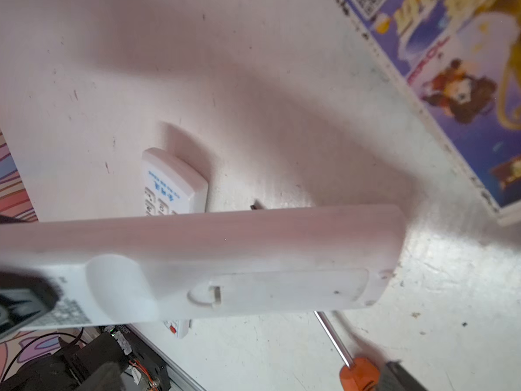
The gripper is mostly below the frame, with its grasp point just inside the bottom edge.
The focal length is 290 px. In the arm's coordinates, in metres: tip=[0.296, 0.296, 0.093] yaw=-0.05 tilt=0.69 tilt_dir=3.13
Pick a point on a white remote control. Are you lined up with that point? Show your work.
White remote control: at (165, 255)
Where the gripper would land if lowered vertically: (300, 314)
Offset right in the image ≈ -0.034 m
Offset up in the image ≈ 0.031 m
Image right, in the arm's axes = (cos(yaw), sin(yaw)) = (cos(-0.05), sin(-0.05)) = (0.999, -0.050)
Image up, in the arm's axes = (-sin(yaw), cos(yaw)) = (0.050, 0.999)
Move = offset right · image right + offset up · image up = -0.034 · (0.999, -0.050) + 0.031 · (0.050, 0.999) = (-0.032, 0.033) m
Target = tip + move = (0.296, 0.296) + (-0.032, 0.033) = (0.264, 0.329) m
Distance to move = √((-0.032)² + 0.033²) = 0.046 m
Lined up (within 0.02 m)? 0.046 ≥ 0.02, so no
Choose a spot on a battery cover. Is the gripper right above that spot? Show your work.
Battery cover: at (282, 288)
Where the gripper would land if lowered vertically: (300, 314)
Offset right in the image ≈ -0.005 m
Offset up in the image ≈ 0.016 m
Image right, in the arm's axes = (cos(yaw), sin(yaw)) = (cos(-0.05), sin(-0.05)) = (0.999, -0.050)
Image up, in the arm's axes = (-sin(yaw), cos(yaw)) = (0.050, 0.999)
Move = offset right · image right + offset up · image up = -0.005 · (0.999, -0.050) + 0.016 · (0.050, 0.999) = (-0.004, 0.016) m
Target = tip + move = (0.296, 0.296) + (-0.004, 0.016) = (0.292, 0.312) m
Distance to move = √((-0.004)² + 0.016²) = 0.016 m
Lined up (within 0.02 m)? 0.016 < 0.02, so yes
